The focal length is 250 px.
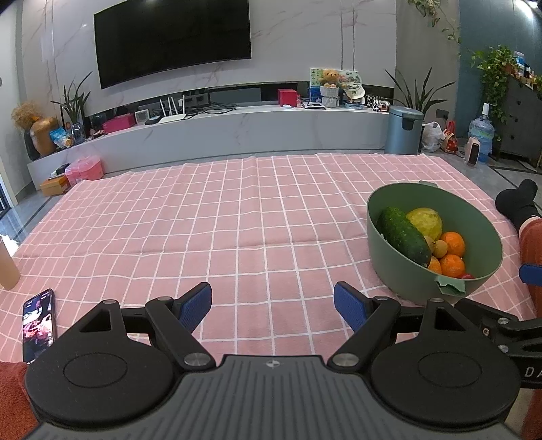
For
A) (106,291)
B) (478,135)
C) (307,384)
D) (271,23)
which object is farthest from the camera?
(478,135)

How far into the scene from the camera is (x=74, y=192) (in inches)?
22.74

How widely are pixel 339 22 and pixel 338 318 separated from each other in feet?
6.61

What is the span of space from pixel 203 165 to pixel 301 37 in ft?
5.01

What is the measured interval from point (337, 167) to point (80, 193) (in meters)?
0.70

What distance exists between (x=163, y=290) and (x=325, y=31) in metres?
1.97

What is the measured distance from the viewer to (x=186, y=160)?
5.728ft

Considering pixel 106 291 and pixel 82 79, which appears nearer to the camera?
pixel 106 291

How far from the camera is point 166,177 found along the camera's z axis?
0.59 metres

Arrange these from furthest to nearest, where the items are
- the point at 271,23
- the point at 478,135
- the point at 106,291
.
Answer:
the point at 478,135 → the point at 271,23 → the point at 106,291

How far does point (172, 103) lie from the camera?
5.470 feet

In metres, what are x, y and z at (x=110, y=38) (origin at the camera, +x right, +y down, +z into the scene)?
(-1.191, -1.396, 1.193)

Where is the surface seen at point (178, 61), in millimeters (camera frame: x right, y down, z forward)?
(-661, -1174, 1440)

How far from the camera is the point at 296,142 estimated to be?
173.9 cm

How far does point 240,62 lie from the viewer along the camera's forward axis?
1562mm

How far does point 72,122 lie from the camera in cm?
149.4

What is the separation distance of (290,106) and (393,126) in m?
0.73

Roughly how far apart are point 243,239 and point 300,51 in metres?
1.76

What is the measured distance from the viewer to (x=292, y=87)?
174.4 centimetres

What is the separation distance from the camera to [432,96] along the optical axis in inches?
67.34

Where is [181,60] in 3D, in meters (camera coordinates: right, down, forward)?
(-0.633, -1.180, 1.438)

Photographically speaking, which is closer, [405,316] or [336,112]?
[405,316]

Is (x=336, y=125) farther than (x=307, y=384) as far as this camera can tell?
Yes
